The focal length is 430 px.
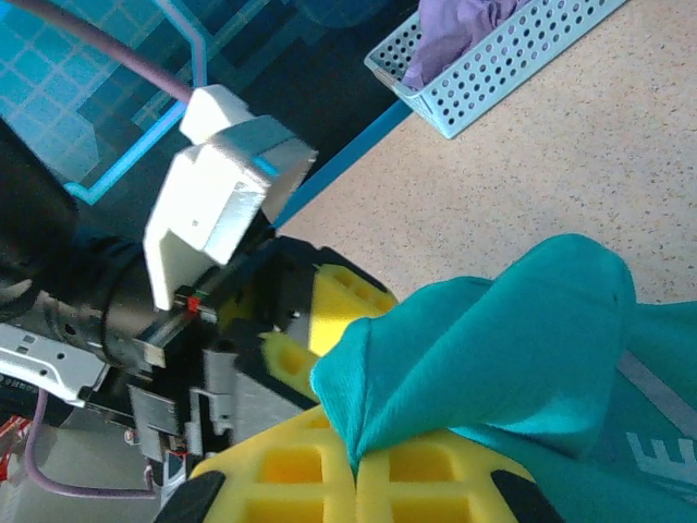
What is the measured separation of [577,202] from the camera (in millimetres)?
384

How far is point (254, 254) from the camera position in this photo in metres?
0.19

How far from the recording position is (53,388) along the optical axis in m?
0.38

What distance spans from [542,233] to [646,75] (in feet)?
0.66

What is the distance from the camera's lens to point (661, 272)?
311 millimetres

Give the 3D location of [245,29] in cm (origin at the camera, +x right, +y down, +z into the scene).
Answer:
(-14.2, -32.0, 57.4)

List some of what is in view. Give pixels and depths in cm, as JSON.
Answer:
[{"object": "basket", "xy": [512, 65], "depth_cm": 49.5}]

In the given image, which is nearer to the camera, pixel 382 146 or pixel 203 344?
pixel 203 344

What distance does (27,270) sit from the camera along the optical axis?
0.16 metres

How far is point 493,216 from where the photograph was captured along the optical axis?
0.43m

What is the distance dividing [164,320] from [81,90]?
54.3cm

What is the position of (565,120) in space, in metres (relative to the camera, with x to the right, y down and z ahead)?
(0.228, -0.154, 0.447)

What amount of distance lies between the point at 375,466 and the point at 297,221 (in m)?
0.60

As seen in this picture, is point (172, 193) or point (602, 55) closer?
point (172, 193)

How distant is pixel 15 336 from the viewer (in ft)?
1.22

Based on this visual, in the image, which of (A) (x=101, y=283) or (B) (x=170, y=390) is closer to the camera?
(B) (x=170, y=390)

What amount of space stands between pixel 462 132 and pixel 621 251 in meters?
0.26

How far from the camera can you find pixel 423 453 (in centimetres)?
7.2
